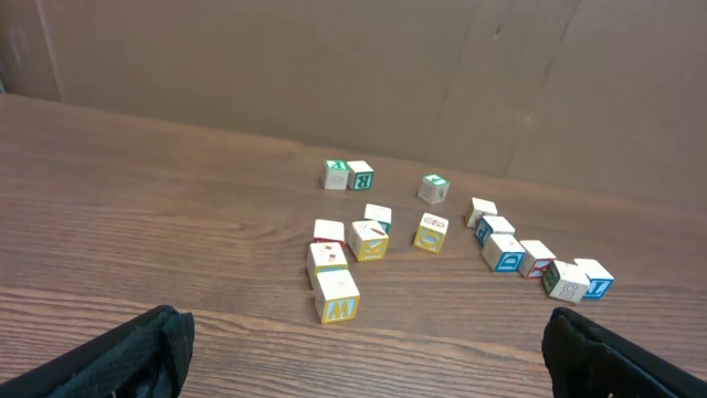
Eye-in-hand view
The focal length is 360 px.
Would the pale wooden cube located at <337, 296> go between two walls 20 mm apart?
Nope
How far is the blue-lettered cube located at <598, 274> from where the picture was taken?
About 377 mm
How far does the pale wooden cube located at <337, 296> lie from the point of view of this shot?
About 289 mm
